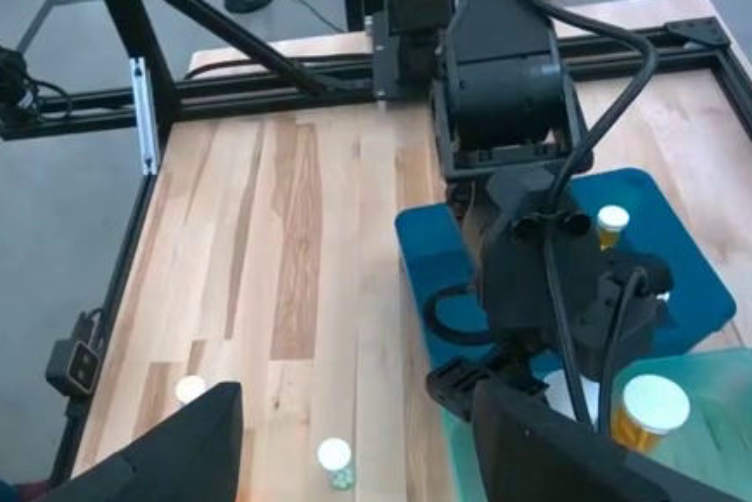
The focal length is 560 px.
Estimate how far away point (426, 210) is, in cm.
57.3
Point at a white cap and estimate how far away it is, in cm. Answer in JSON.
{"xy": [654, 399], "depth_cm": 42.3}
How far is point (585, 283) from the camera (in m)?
0.292
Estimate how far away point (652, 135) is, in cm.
67.6
